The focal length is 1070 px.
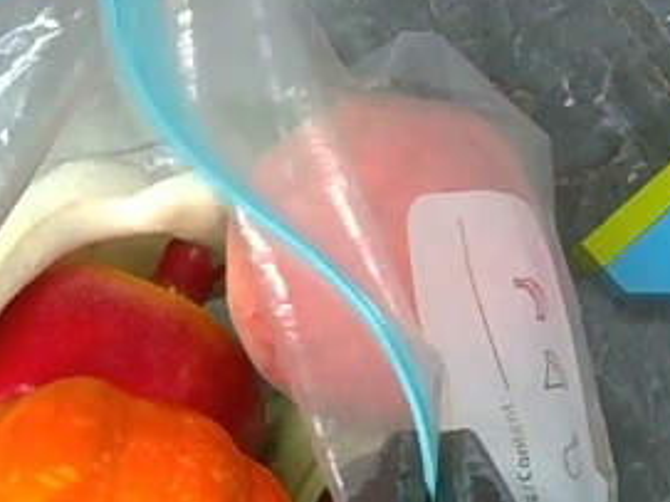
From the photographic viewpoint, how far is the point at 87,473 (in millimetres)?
180

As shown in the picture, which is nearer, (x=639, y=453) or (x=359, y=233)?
(x=359, y=233)

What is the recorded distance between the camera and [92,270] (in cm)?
23.8

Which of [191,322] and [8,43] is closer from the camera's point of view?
[191,322]

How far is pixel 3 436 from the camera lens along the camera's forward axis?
185 millimetres

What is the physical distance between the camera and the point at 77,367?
0.22 metres

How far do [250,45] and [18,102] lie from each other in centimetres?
20.9

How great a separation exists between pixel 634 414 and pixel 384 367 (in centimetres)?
18.4

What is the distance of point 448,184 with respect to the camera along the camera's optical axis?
209 mm

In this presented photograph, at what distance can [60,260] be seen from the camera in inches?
9.84

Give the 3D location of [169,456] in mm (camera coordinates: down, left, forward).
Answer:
(36, 28, 186)

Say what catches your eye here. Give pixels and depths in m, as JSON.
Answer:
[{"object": "red toy apple", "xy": [107, 337], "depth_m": 0.222}, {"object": "peach-pink ball", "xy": [354, 238], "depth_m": 0.186}]

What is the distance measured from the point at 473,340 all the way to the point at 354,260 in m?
0.03

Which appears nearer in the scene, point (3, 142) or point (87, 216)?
point (87, 216)

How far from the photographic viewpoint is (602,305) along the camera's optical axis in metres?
0.34

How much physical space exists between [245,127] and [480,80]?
0.611 ft

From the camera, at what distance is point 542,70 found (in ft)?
1.13

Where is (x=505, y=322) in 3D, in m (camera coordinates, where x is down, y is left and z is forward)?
(0.014, -0.033, 0.200)
